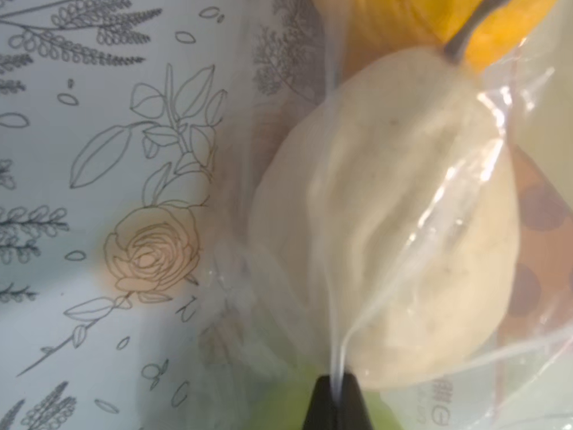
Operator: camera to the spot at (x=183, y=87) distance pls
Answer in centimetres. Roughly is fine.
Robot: 12 centimetres.
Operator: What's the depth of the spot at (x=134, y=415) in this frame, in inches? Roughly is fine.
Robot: 5 inches.
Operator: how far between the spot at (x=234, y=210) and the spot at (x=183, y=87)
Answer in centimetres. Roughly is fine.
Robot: 4 centimetres.
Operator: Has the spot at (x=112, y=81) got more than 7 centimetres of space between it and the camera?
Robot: Yes.
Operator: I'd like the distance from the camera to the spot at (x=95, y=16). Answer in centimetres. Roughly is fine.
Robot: 11 centimetres.
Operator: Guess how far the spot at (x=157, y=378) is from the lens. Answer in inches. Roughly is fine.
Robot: 5 inches.
